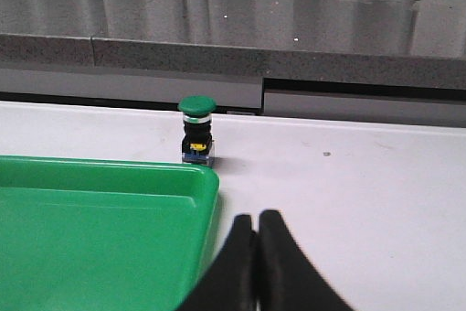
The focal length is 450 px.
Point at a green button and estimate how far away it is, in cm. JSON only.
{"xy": [195, 106], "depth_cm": 45.8}
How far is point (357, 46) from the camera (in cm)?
60.1
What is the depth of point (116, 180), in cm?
44.8
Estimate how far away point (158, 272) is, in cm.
36.0
